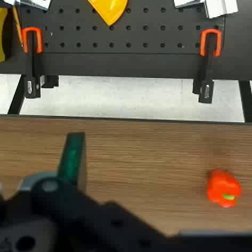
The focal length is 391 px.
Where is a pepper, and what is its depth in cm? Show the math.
Position in the image: (221, 185)
Endpoints: (207, 180), (239, 196)
Size in pixels = sqrt((239 - 207)^2 + (196 - 180)^2) = 36 px
Physical size ≈ 5.4 cm
Distance from the camera = focal length * physical size / size in pixels = 391 * 5.4 / 36 = 58.7 cm
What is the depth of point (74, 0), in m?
0.599
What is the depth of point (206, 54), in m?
0.588
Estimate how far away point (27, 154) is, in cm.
68.6
